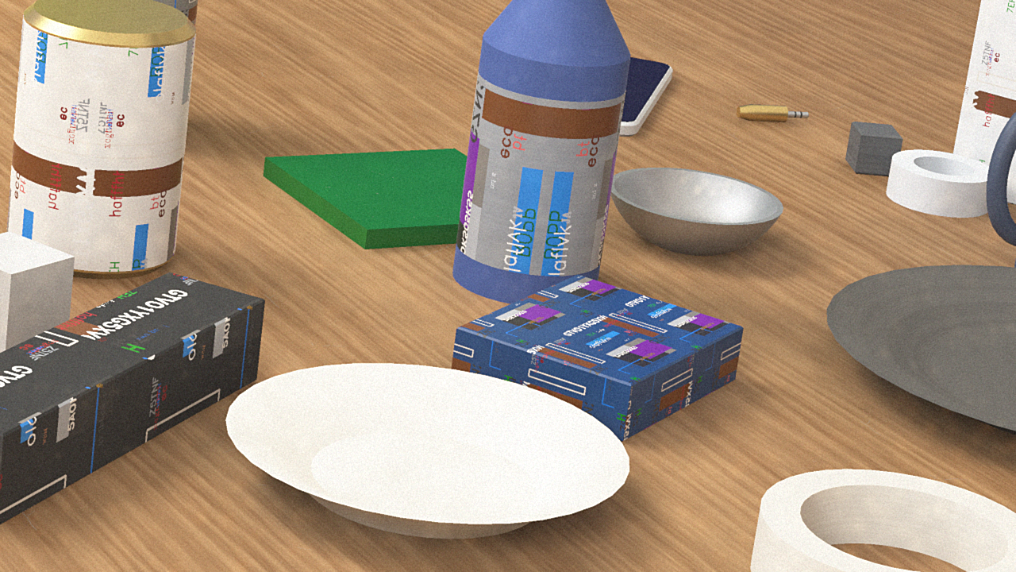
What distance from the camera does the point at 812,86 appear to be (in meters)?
1.761

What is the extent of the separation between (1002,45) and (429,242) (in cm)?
35.6

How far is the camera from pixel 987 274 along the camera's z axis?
1.407 m

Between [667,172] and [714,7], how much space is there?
45.9cm

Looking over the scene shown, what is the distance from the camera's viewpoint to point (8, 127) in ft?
4.878

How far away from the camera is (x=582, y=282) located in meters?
1.298

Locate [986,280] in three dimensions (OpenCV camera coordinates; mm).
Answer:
(223, -3, 1403)

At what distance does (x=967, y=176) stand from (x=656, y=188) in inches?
7.18

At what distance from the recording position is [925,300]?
1.374 m

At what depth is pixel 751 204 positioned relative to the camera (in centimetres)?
146.7

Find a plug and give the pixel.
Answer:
(767, 113)

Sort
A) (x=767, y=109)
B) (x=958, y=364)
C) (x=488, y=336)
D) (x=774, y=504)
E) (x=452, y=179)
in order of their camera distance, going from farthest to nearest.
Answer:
(x=767, y=109)
(x=452, y=179)
(x=958, y=364)
(x=488, y=336)
(x=774, y=504)

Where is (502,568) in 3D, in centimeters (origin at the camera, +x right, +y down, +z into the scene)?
(-0.2, 10.0, 106.9)

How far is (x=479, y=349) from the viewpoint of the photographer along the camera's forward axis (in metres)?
1.222

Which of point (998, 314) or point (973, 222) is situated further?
point (973, 222)

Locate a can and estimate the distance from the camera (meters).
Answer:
(101,132), 1.271 meters

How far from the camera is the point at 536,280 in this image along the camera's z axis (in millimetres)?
1331

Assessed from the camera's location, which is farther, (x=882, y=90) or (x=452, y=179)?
(x=882, y=90)

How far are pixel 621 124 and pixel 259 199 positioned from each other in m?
0.256
